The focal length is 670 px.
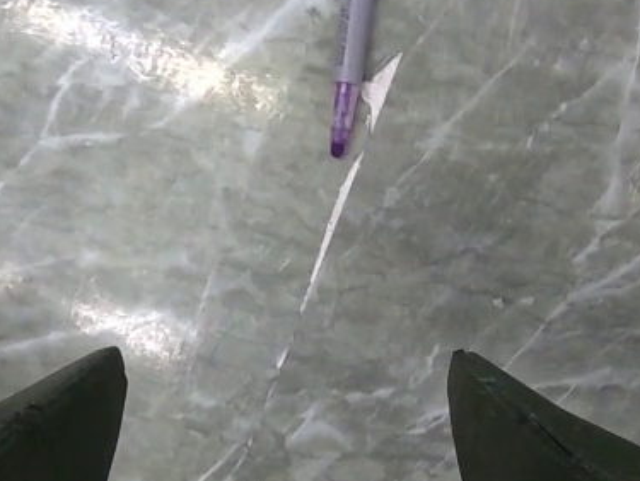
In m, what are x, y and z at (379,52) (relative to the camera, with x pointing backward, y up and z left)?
(-0.242, 0.066, -0.021)

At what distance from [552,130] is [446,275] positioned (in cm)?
6.4

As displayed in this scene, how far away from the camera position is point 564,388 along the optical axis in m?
0.257

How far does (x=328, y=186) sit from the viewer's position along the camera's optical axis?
9.73 inches

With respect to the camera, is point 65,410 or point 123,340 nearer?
point 65,410

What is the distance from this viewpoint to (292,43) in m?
0.241

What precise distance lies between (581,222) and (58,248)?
194 mm

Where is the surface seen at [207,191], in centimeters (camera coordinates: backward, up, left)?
(-24.7, 1.8, 4.1)

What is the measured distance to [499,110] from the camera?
244 mm

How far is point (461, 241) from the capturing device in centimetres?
25.0

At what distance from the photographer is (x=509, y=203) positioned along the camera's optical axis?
0.248 metres

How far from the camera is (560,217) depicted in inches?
9.79

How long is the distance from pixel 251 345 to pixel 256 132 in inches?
3.14

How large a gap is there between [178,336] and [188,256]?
0.031 meters

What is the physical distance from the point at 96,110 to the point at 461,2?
0.442 ft

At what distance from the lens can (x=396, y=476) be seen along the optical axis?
0.261m

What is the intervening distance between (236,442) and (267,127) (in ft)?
0.400

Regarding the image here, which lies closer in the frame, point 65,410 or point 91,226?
point 65,410

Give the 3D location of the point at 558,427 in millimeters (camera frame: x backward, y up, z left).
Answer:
(-97, -27, -35)

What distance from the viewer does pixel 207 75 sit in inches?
9.54
